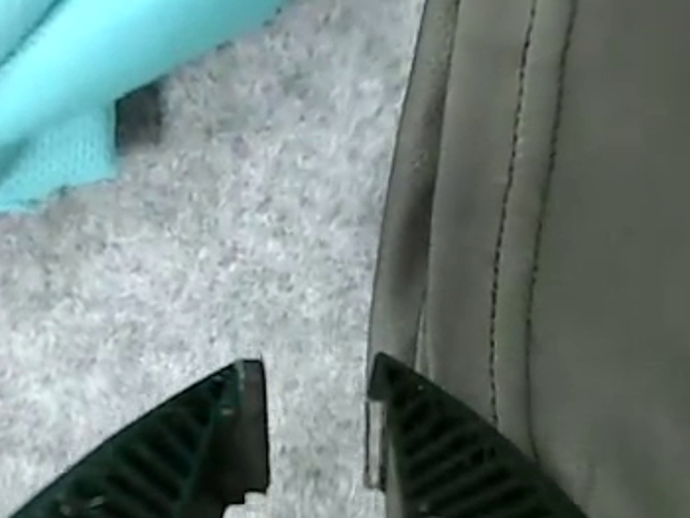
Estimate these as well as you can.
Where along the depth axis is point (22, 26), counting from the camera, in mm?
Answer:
109 mm
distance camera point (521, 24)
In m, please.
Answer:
0.151 m
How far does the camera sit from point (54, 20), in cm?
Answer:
11.1 cm
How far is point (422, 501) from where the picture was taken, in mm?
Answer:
99 mm
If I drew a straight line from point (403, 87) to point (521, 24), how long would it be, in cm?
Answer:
2.2 cm
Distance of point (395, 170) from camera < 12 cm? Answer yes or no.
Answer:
no
